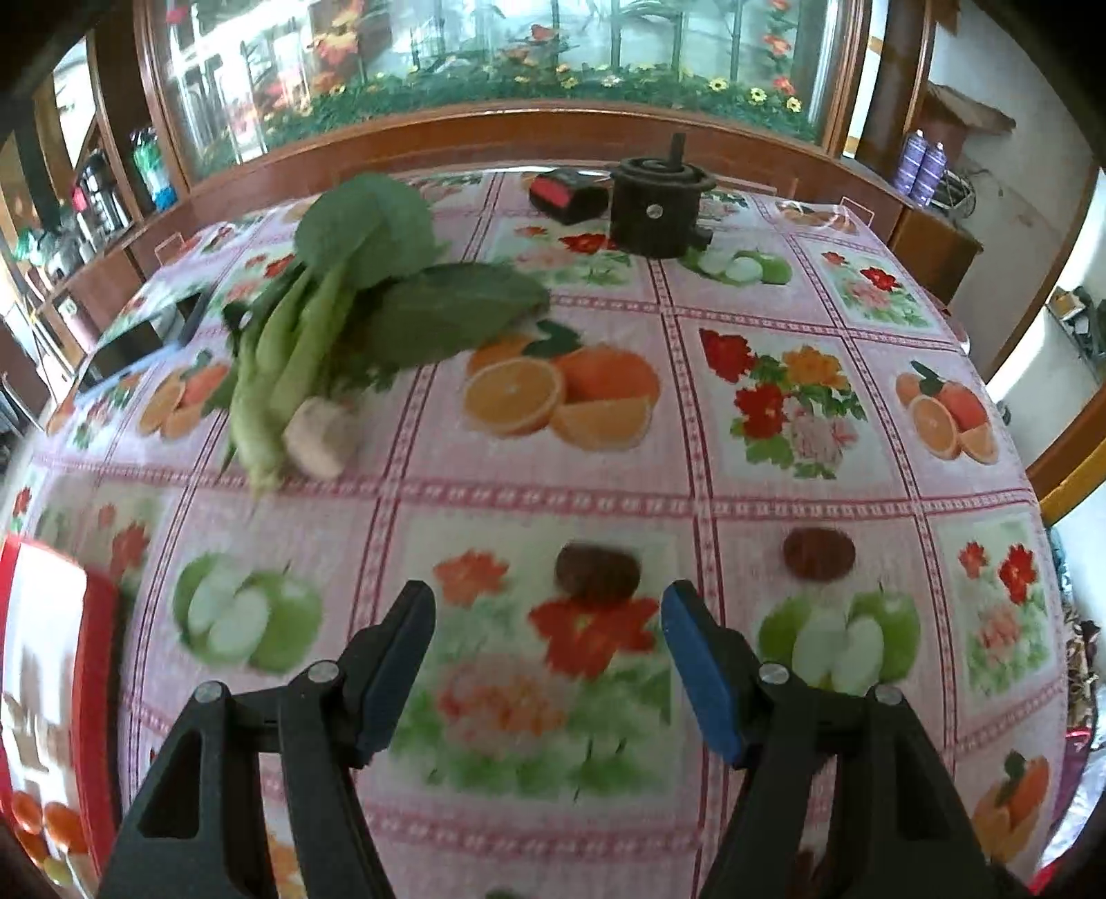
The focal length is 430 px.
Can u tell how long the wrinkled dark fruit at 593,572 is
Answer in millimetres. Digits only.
30
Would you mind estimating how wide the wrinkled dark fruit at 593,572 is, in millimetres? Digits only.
20
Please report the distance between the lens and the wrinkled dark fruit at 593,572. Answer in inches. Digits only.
5.6
